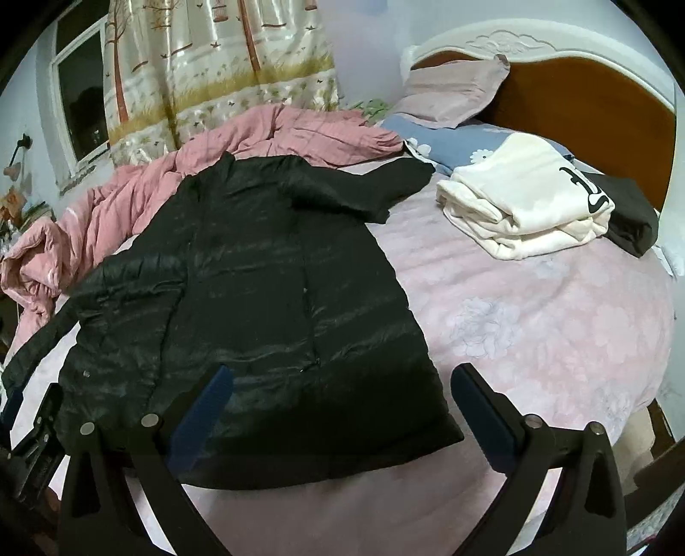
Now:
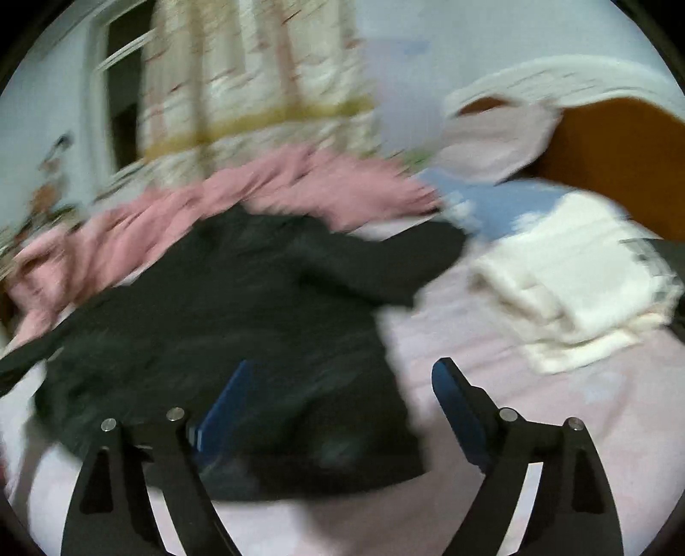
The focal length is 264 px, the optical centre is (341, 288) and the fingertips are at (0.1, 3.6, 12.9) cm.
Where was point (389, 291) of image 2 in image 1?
[372, 208]
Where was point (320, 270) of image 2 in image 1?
[312, 194]
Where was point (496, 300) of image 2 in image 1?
[457, 211]
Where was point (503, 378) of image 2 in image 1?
[470, 262]
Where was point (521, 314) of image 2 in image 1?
[477, 219]
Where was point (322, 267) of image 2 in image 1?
[312, 192]
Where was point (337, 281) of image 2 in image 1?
[326, 202]
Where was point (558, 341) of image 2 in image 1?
[507, 235]
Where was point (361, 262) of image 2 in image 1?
[345, 187]
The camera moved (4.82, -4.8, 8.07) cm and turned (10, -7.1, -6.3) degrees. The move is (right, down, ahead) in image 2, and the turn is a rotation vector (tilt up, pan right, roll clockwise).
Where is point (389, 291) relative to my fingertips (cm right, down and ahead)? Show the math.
Same point in image 1: (372, 208)
Lens distortion: too large to triangulate
Depth by eye ≈ 32.6 cm
Right of the camera = (x - centre x) × depth / focal length = (389 - 341) × 32.6 / 264 = 5.9 cm
Down from the camera = (y - centre y) × depth / focal length = (291 - 288) × 32.6 / 264 = 0.4 cm
From the fingertips = (right, down, depth) - fingertips = (5.9, 0.4, 32.6) - (0.1, 3.6, 12.9) = (5.8, -3.2, 19.7) cm
Between the fingers? no
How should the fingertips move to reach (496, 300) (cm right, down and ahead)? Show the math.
Same point in image 1: (457, 211)
Lens distortion: too large to triangulate
Depth by eye ≈ 27.2 cm
Right of the camera ≈ 18.3 cm
Down from the camera ≈ 1.5 cm
From the fingertips = (right, down, depth) - fingertips = (18.3, 1.5, 27.2) - (0.1, 3.6, 12.9) = (18.2, -2.1, 14.3) cm
Between the fingers? no
